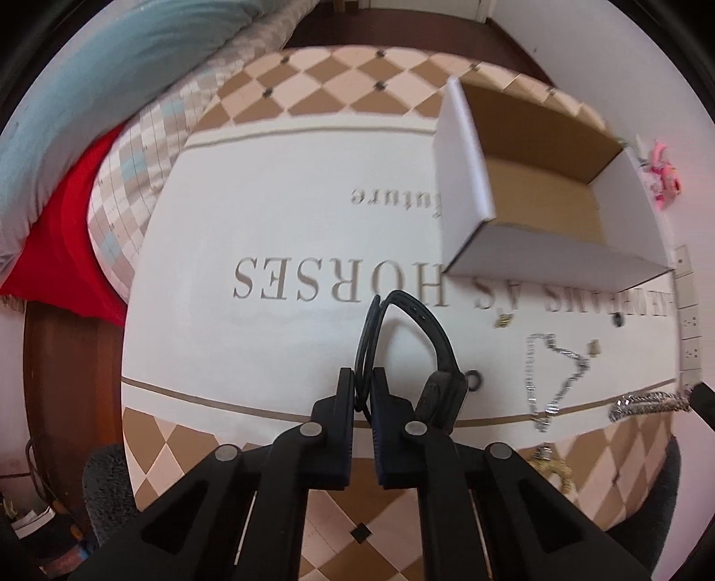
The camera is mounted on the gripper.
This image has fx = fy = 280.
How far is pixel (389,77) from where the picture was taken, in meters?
I'd estimate 0.219m.
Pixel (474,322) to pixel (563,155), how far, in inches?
Roughly 7.0in.
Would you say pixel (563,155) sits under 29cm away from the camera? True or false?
True.
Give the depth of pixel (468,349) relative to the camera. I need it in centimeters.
About 16.1cm from the camera.
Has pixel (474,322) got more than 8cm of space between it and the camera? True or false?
True.
